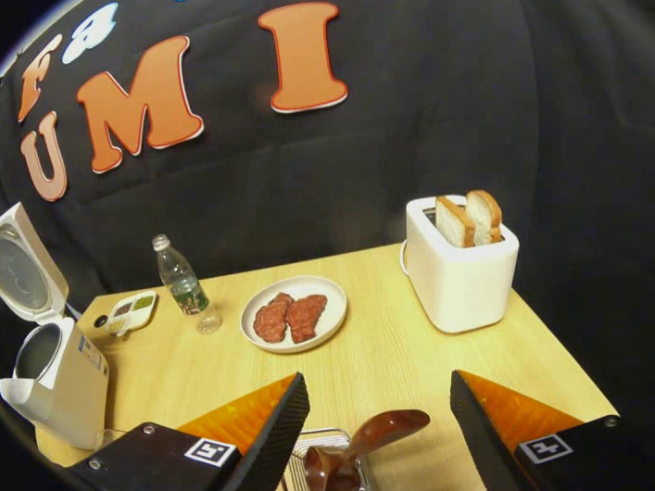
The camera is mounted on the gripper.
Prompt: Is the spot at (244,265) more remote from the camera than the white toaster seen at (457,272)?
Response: yes

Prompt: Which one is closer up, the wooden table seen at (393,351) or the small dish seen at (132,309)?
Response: the wooden table

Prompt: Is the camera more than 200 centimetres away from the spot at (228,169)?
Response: no

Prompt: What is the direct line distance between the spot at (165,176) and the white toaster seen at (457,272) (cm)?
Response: approximately 65.7 centimetres

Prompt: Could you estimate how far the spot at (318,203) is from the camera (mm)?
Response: approximately 672 millimetres

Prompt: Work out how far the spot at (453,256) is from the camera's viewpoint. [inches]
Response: approximately 13.1 inches

